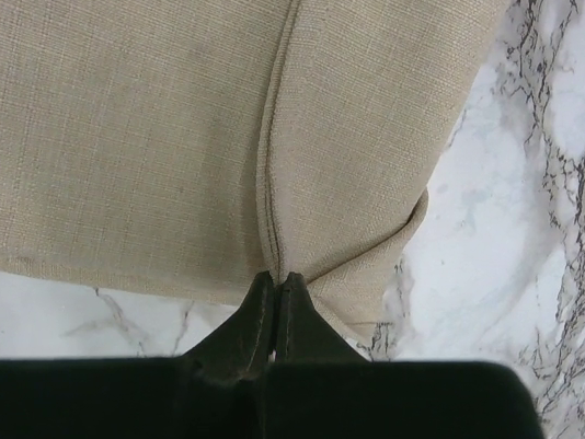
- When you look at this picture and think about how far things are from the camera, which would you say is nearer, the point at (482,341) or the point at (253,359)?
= point at (253,359)
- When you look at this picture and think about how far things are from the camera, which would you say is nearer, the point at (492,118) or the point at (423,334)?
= point at (492,118)
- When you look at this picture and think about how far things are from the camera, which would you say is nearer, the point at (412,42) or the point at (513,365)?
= point at (412,42)
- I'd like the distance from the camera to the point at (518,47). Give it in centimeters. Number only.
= 16.9
